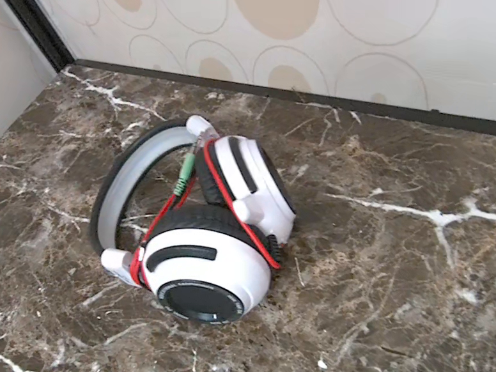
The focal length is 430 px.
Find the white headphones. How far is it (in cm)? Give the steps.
Location: (206, 257)
Opposite edges: (155, 293), (239, 136)
Apparent size = √((239 − 155)² + (293 − 136)²) = 178 px
True size ≈ 12.9 cm
Distance = focal length × true size ÷ apparent size = 430 × 12.9 ÷ 178 = 31.2 cm
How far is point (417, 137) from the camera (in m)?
0.404
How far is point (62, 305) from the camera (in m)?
0.429
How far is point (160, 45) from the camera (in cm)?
59.5
